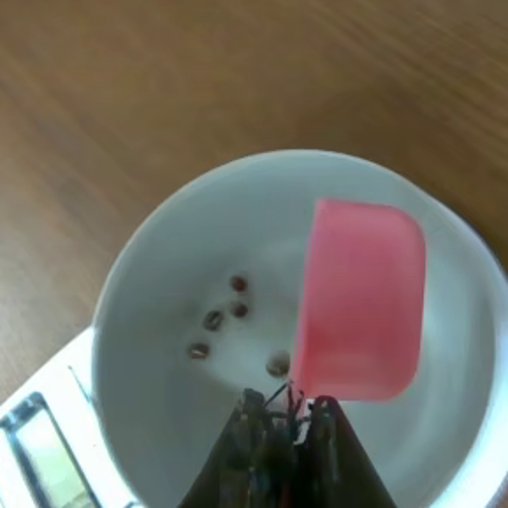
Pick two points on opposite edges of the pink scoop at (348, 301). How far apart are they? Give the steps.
Actual span ≈ 2.3 cm
Edges: (303, 295), (420, 311)
Span in the image = √((420 - 303)² + (311 - 295)²) = 118 px
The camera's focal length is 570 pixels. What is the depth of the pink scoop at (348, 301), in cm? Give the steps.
Distance from the camera = focal length × actual span / span in the image = 570 × 2.3 / 118 = 11.1 cm
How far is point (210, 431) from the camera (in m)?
0.20
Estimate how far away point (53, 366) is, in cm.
24.7
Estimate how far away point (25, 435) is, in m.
0.24
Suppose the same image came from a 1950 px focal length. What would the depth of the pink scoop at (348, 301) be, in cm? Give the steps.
Distance from the camera = focal length × actual span / span in the image = 1950 × 2.3 / 118 = 38.0 cm
